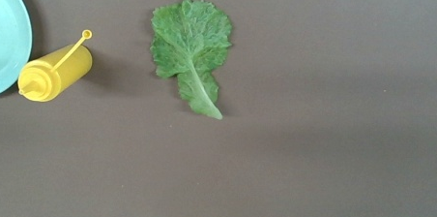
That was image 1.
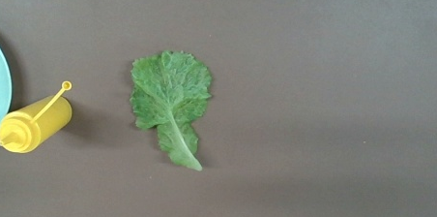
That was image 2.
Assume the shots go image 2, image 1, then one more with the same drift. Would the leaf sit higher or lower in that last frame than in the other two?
Higher
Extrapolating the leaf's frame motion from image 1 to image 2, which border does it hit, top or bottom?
Bottom
